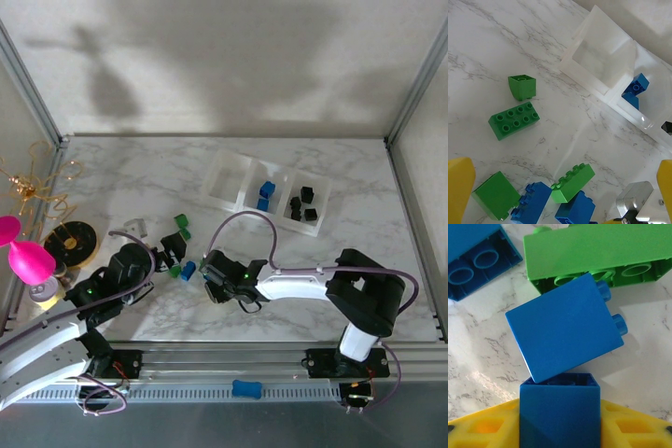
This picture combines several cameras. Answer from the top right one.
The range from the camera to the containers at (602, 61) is 46.0 cm.
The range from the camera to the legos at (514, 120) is 24.4 cm.
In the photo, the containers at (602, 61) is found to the right of the gripper.
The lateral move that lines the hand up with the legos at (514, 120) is 7.0 cm left.
